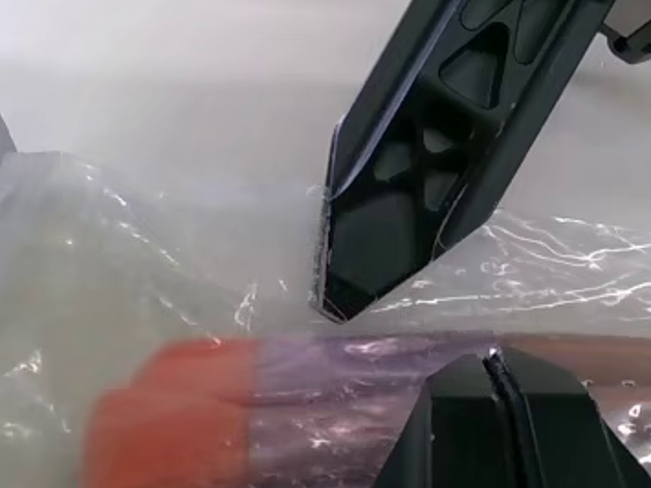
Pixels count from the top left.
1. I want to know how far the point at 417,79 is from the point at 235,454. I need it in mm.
57 mm
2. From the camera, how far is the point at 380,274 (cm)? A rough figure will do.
11 cm
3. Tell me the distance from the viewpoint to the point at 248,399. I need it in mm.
104 mm
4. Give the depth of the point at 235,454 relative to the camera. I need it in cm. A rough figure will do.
10 cm
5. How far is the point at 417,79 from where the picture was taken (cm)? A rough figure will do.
10 cm
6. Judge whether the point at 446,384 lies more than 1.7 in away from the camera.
yes
